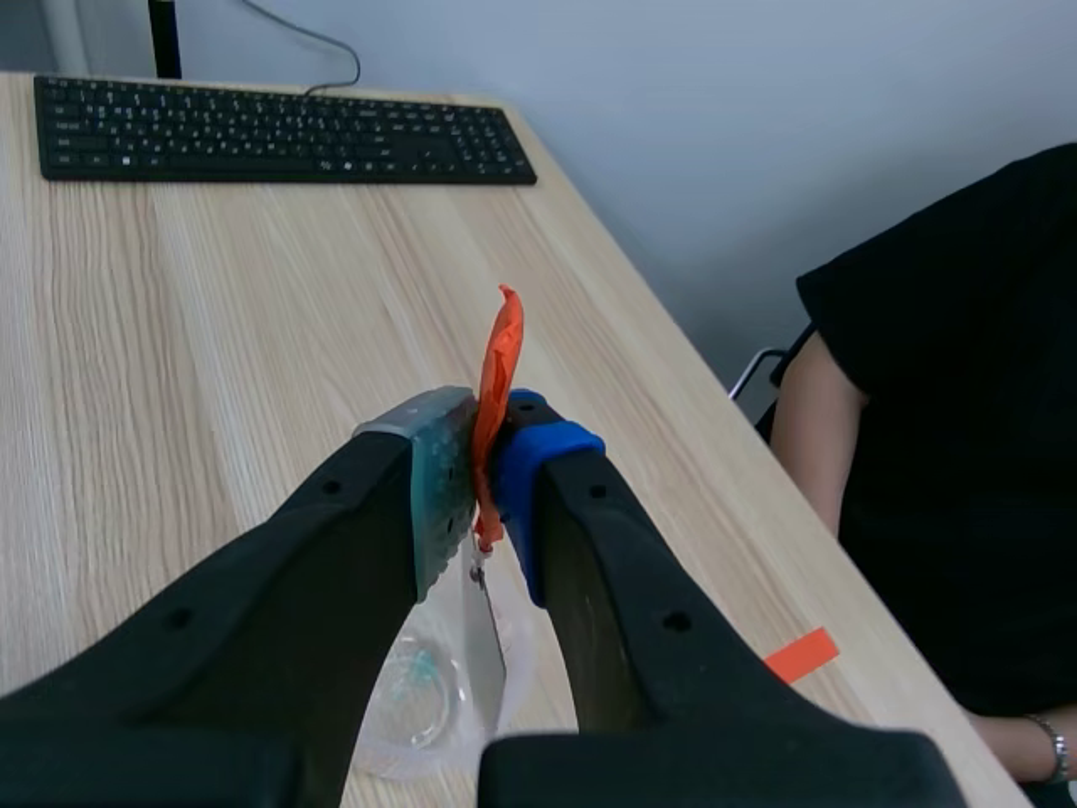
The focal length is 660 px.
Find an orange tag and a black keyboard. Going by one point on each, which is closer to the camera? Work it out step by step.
Orange tag: at (810, 652), depth ≈ 44.1 cm
Black keyboard: at (103, 130), depth ≈ 51.5 cm
Compare the depths: 44.1 < 51.5
Closer to the camera: orange tag
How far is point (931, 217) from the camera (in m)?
0.575
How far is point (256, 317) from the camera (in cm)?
47.0
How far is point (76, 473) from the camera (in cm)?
36.4
